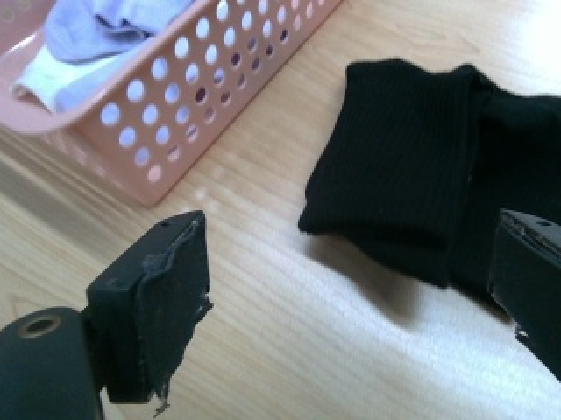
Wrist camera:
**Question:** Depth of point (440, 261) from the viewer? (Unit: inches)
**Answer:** approximately 5.9 in

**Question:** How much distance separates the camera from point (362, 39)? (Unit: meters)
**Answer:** approximately 0.265 m

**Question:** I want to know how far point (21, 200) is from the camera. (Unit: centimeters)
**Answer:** approximately 24.1 cm

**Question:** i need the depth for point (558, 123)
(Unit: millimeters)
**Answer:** approximately 178 mm

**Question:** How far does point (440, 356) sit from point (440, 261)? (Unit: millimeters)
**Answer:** approximately 48 mm

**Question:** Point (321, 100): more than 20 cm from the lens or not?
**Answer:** yes

